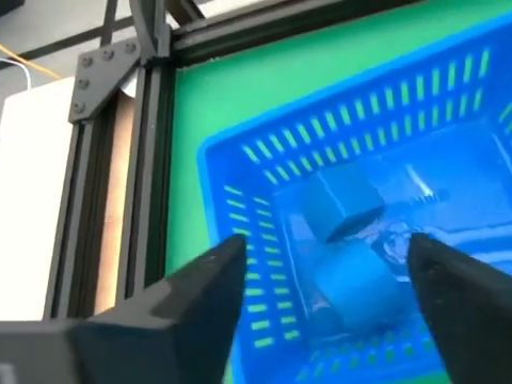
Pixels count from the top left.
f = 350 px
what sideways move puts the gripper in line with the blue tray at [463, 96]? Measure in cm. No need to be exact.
Right by 7 cm
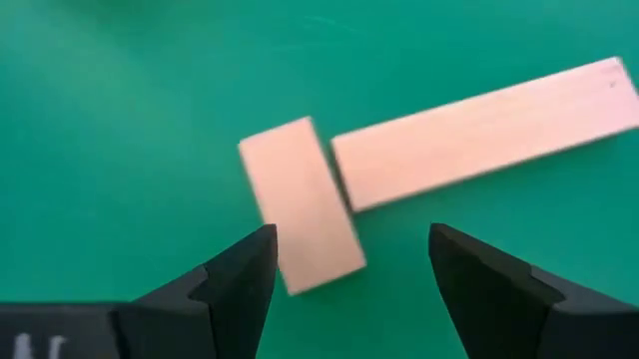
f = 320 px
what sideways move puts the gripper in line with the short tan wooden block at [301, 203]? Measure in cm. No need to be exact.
Left by 2 cm
